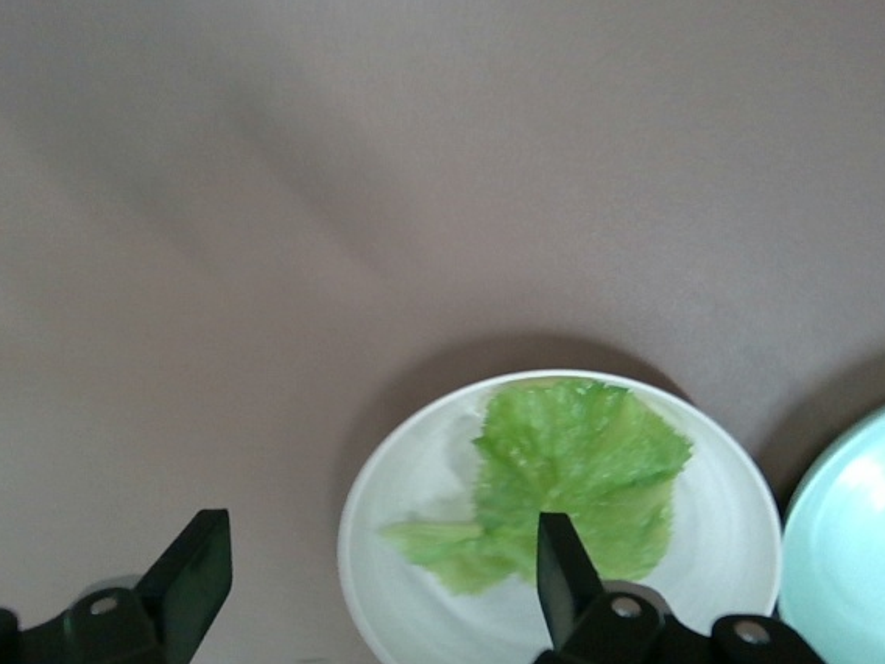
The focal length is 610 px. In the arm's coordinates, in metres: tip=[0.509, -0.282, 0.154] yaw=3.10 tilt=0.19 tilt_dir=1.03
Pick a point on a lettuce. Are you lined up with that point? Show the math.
Lettuce: at (581, 460)
Going straight down, the gripper lands at: (429, 363)
Gap right in the image ~ 0.079 m
Gap up in the image ~ -0.044 m
Image right, in the arm's axes = (cos(yaw), sin(yaw)) = (cos(3.10), sin(3.10)) = (-0.999, 0.042)
Image up, in the arm's axes = (-sin(yaw), cos(yaw)) = (-0.042, -0.999)
Move = gap right * image right + gap up * image up = 0.079 * (-0.999, 0.042) + (-0.044) * (-0.042, -0.999) = (-0.077, 0.047) m
Goal = tip + move = (0.509, -0.282) + (-0.077, 0.047) = (0.432, -0.235) m
Length of the move = sqrt((-0.077)**2 + 0.047**2) = 0.090 m
Lined up (within 0.02 m)? 0.090 >= 0.02, so no
